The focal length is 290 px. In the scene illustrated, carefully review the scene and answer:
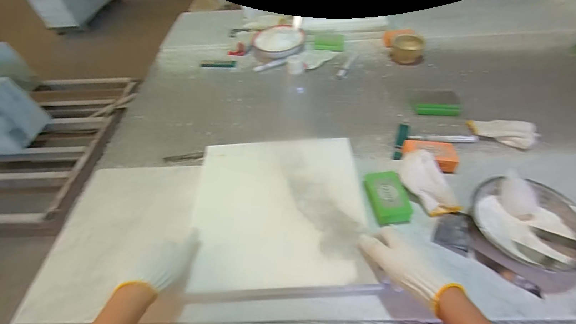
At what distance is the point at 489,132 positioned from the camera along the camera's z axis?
635 mm

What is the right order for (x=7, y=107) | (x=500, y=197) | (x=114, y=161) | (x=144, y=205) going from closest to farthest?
(x=500, y=197)
(x=144, y=205)
(x=114, y=161)
(x=7, y=107)

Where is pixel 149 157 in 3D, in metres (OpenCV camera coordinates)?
(-0.316, -0.009, 0.651)

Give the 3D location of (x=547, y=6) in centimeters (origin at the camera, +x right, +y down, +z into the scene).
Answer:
(90.2, -54.1, 99.3)

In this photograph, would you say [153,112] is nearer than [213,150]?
No

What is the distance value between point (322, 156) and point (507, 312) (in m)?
0.372

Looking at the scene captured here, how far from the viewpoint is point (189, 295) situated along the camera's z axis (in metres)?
0.428

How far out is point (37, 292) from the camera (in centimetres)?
46.2

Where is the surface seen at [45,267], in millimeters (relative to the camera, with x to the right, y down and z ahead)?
(-413, 180, 488)

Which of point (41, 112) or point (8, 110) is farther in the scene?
point (41, 112)

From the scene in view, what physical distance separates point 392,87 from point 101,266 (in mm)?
759

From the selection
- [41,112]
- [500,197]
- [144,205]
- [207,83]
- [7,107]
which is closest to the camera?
[500,197]

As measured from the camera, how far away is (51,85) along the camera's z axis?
185.3 cm

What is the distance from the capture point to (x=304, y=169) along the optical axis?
1.838ft

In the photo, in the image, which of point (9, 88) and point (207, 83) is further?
point (9, 88)

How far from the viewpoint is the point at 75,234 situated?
52.6 centimetres

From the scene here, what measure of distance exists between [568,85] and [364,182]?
69.7 cm

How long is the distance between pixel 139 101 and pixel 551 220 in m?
0.909

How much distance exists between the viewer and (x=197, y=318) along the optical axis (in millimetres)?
427

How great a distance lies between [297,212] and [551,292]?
39.5 cm

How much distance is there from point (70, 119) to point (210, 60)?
4.559 feet

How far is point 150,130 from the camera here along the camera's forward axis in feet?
2.274

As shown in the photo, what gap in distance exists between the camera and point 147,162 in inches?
25.35
